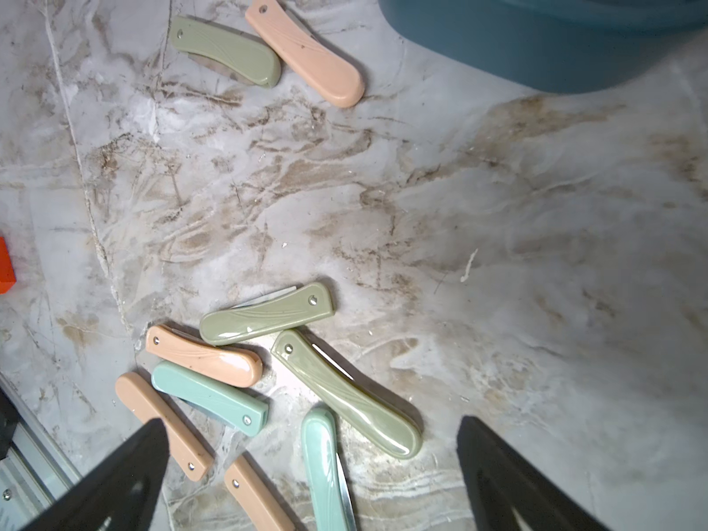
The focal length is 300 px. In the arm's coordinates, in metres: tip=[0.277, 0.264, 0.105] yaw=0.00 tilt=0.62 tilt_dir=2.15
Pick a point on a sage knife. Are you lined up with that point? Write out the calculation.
Sage knife: pixel (346, 395)
Going straight down, the gripper lands at: (370, 362)
Gap right in the picture ≈ -0.012 m
Gap up in the picture ≈ -0.017 m
Picture right, in the arm's axes = (cos(yaw), sin(yaw)) = (cos(0.00), sin(0.00)) = (1.000, 0.000)
Picture up, in the arm's axes = (-sin(yaw), cos(yaw)) = (0.000, 1.000)
Move = gap right × picture right + gap up × picture up = -0.012 × (1.000, 0.000) + (-0.017) × (0.000, 1.000) = (-0.012, -0.017) m
New position = tip + move = (0.277, 0.264) + (-0.012, -0.017) = (0.265, 0.247) m
Length of the move = √((-0.012)² + (-0.017)²) = 0.021 m
Lined up (within 0.02 m)? 0.021 ≥ 0.02, so no
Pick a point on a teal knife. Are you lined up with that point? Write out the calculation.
Teal knife: pixel (321, 459)
Going straight down, the gripper lands at: (370, 362)
Gap right in the picture ≈ -0.028 m
Gap up in the picture ≈ -0.055 m
Picture right, in the arm's axes = (cos(yaw), sin(yaw)) = (cos(0.00), sin(0.00)) = (1.000, 0.000)
Picture up, in the arm's axes = (-sin(yaw), cos(yaw)) = (0.000, 1.000)
Move = gap right × picture right + gap up × picture up = -0.028 × (1.000, 0.000) + (-0.055) × (0.000, 1.000) = (-0.028, -0.055) m
New position = tip + move = (0.277, 0.264) + (-0.028, -0.055) = (0.249, 0.209) m
Length of the move = √((-0.028)² + (-0.055)²) = 0.062 m
Lined up (within 0.02 m)? 0.062 ≥ 0.02, so no
